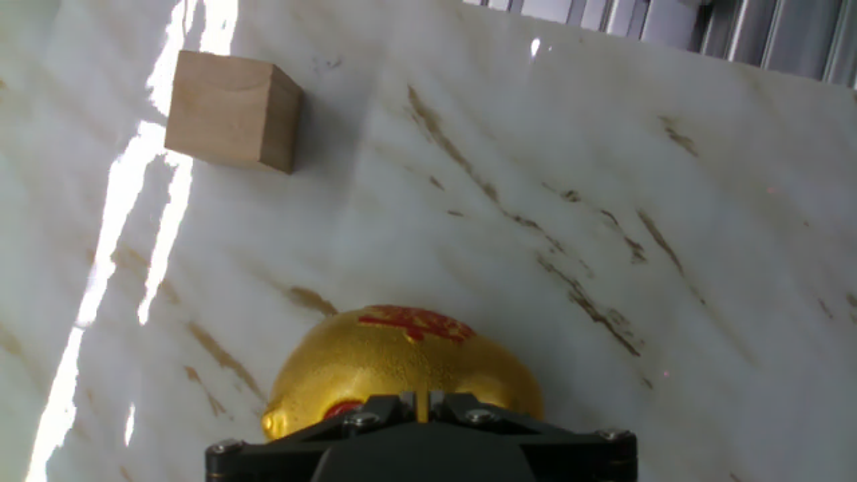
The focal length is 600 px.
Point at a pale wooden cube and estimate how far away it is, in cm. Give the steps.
Location: (236, 95)
Endpoints: (171, 103), (297, 120)
Size in pixels = √((297 − 171)² + (120 − 103)²) = 127 px
Real size ≈ 7.7 cm
Distance = focal length × real size ÷ size in pixels = 600 × 7.7 ÷ 127 = 36.4 cm
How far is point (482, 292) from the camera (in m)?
0.400
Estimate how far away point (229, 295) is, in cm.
41.5
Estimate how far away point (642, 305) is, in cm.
39.1
